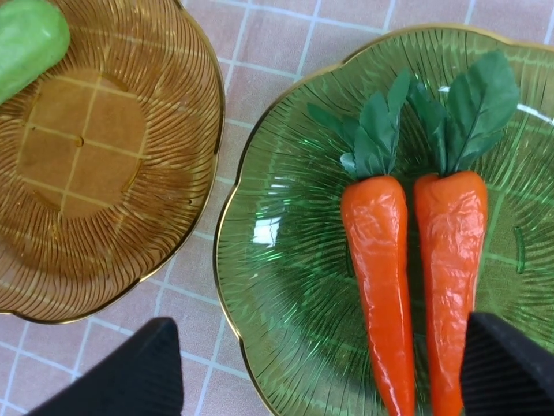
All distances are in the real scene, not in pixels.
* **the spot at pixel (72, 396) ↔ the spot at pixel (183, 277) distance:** 277 millimetres
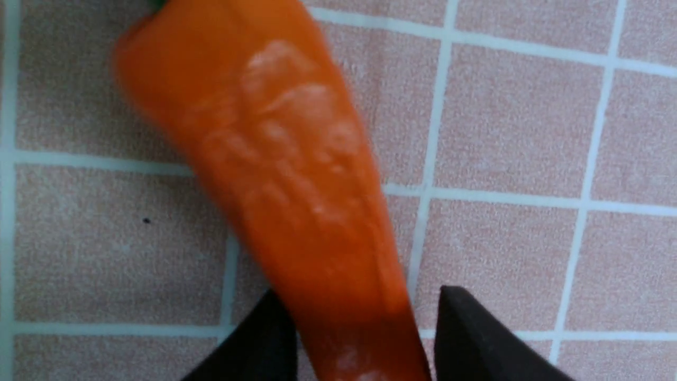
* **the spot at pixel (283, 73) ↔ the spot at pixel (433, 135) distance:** 52 millimetres
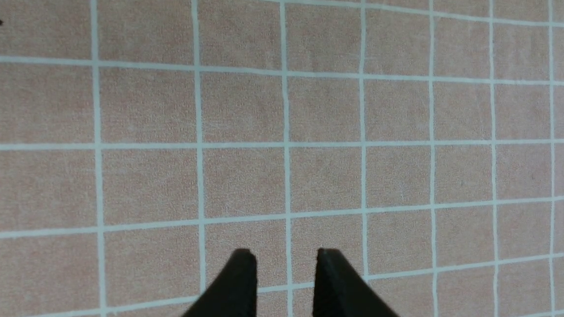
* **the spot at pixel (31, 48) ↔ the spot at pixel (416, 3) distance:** 216 millimetres
